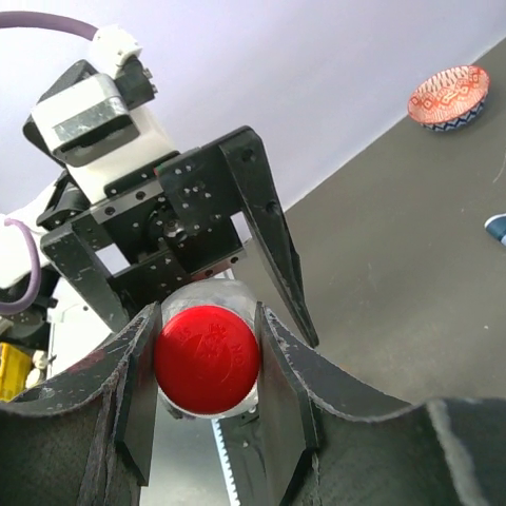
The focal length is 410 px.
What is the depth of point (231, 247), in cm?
28.3
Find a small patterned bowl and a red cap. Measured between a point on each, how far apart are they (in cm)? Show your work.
Small patterned bowl: at (449, 99), depth ≈ 68.4 cm
Red cap: at (206, 353), depth ≈ 12.3 cm
Difference in the image plane ≈ 48.4 cm
Depth difference = 68.4 − 12.3 = 56.1 cm
Total distance = √(difference in the image plane² + depth difference²) = √(48.4² + 56.1²) = 74.1 cm
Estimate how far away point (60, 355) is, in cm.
104.5
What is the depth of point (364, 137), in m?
0.826
